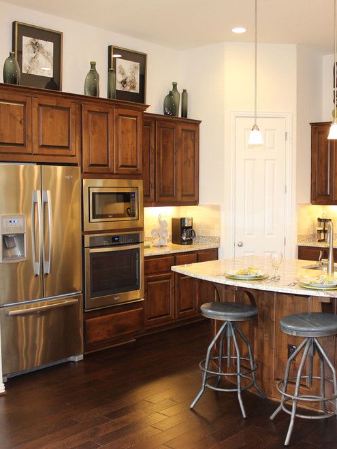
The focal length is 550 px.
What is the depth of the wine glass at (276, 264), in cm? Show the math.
Edge pixels: (276, 251), (277, 280)
Real size ≈ 21.9 cm
Apparent size = sqrt((277 - 276)^2 + (280 - 251)^2) = 29 px
Distance = focal length * real size / apparent size = 550 * 21.9 / 29 = 415.3 cm
